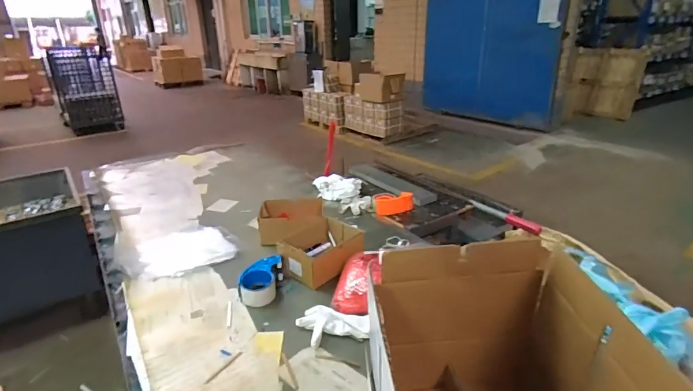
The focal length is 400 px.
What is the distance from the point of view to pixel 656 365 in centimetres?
26.9

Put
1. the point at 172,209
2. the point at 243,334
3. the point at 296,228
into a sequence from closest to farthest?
the point at 243,334 → the point at 296,228 → the point at 172,209

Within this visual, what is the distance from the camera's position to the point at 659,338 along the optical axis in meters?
0.88

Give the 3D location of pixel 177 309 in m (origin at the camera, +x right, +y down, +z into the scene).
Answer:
(-0.396, 0.267, 0.946)

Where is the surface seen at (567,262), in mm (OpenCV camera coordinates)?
(199, 60, 364)

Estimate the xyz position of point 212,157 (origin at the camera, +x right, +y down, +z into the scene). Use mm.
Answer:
(-659, -186, 1994)

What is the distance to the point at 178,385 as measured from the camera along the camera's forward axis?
75.5cm

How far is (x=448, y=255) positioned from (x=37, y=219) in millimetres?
2267

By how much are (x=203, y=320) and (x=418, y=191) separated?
0.96m

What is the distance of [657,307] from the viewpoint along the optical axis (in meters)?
1.10

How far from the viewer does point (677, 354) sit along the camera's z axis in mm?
853

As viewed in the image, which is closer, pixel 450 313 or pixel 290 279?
pixel 450 313

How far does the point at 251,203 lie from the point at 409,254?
3.999 feet

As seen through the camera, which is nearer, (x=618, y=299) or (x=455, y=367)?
(x=455, y=367)

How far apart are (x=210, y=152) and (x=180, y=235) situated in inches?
34.11

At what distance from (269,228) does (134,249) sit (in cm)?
39.2

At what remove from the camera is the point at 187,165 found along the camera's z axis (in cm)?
186.3

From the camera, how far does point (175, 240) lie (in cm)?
123.3

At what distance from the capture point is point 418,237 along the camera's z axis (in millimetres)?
1309

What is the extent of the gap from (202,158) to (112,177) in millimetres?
397

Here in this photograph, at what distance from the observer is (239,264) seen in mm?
1180

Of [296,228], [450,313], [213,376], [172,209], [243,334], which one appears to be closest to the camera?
[450,313]

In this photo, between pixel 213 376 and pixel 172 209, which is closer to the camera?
pixel 213 376
